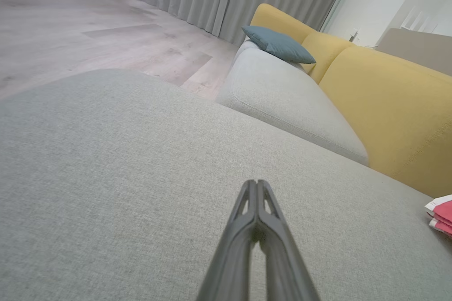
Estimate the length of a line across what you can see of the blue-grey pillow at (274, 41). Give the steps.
Physical size: about 65.4 cm
Edges: (242, 26), (315, 62)
Size in pixels = sqrt((315 - 242)^2 + (62 - 26)^2) = 81 px
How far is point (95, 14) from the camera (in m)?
1.695
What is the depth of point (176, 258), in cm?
17.5
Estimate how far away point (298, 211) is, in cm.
27.0
